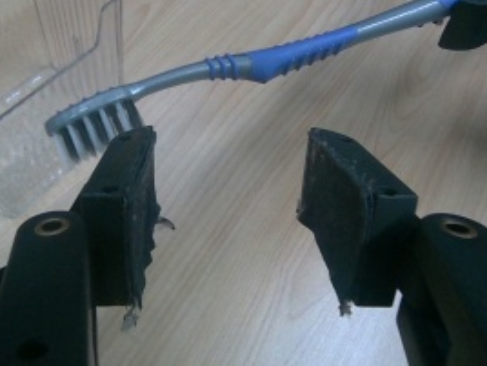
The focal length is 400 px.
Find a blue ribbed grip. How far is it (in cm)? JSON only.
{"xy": [275, 61], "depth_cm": 12.9}
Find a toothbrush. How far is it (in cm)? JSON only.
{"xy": [97, 119], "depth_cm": 12.5}
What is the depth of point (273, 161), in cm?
27.1
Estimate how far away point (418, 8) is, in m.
0.13
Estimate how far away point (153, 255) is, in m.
0.23
